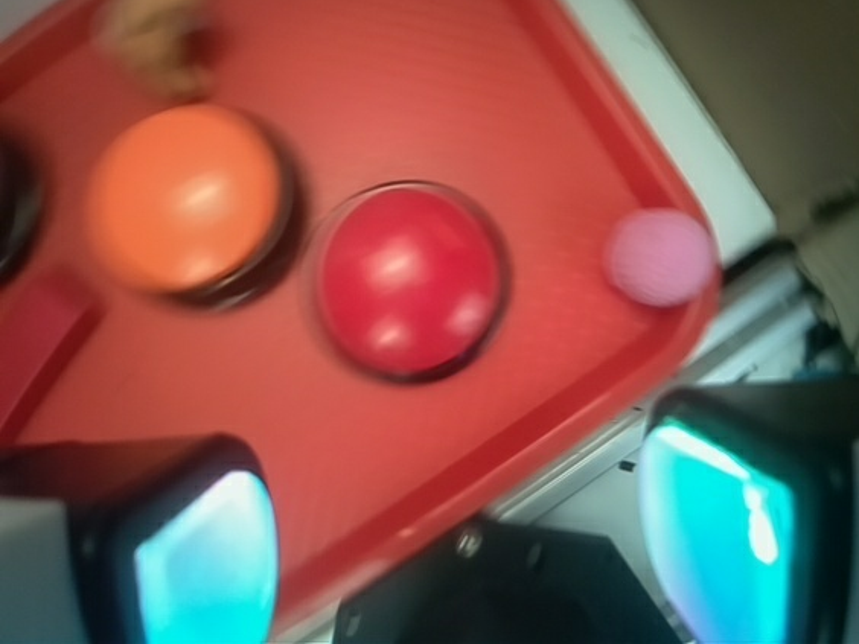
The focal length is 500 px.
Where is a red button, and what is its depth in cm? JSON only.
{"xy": [411, 264], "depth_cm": 19.9}
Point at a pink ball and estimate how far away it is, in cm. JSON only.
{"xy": [661, 259], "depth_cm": 20.3}
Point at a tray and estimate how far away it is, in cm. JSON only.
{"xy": [401, 43], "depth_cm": 24.4}
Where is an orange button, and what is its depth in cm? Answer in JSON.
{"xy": [185, 201], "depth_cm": 20.1}
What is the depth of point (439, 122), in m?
0.24
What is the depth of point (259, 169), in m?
0.20
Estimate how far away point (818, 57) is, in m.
0.18
